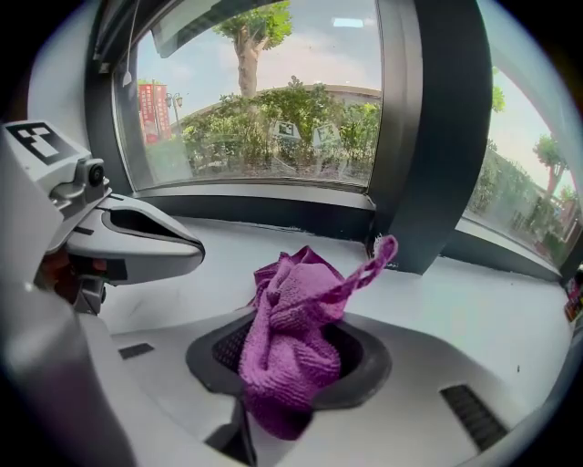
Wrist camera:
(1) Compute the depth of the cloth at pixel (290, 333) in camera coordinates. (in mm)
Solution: About 70 millimeters
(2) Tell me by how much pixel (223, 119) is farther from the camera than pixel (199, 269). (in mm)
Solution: About 36 millimeters
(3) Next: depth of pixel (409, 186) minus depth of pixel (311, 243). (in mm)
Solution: About -84 millimeters
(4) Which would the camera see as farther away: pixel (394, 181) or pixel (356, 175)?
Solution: Pixel (356, 175)
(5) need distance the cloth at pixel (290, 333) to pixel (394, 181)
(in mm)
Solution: About 195 millimeters
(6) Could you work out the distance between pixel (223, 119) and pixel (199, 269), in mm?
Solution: About 275 millimeters
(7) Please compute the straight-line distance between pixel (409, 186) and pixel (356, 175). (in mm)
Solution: About 103 millimeters
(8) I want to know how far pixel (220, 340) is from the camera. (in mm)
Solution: About 56 millimeters
